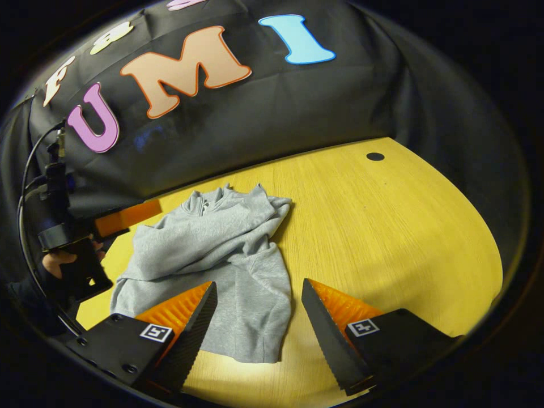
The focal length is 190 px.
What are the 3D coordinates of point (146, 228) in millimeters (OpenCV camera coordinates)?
(-317, 70, 379)

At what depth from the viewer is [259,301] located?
0.698 feet

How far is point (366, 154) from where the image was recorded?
18.25 inches

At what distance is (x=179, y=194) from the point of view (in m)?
0.64

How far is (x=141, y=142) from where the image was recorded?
1.619 feet

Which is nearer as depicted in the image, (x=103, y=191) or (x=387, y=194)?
(x=387, y=194)

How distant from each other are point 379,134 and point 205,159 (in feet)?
2.05

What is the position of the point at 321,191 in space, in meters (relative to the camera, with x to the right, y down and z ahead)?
(0.109, -0.031, 0.391)

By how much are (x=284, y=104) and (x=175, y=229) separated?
1.608ft

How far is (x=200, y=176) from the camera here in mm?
627

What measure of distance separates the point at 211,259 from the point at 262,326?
0.15 m

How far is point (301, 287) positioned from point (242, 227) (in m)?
0.15

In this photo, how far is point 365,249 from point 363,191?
0.16m

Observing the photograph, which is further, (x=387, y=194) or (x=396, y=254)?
(x=387, y=194)

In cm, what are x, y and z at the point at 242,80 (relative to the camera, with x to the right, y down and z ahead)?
(-7.7, -42.8, 42.6)

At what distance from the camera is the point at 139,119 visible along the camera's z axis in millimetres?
434

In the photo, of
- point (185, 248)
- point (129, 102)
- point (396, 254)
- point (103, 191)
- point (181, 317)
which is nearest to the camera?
point (181, 317)

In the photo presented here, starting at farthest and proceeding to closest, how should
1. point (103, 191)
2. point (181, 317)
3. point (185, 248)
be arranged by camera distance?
point (103, 191)
point (185, 248)
point (181, 317)

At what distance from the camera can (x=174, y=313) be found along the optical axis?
0.266 feet

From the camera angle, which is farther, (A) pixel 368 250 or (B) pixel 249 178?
(B) pixel 249 178

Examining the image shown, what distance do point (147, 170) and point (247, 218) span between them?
539mm

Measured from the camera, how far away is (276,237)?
32.2cm

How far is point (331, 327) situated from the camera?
0.07m
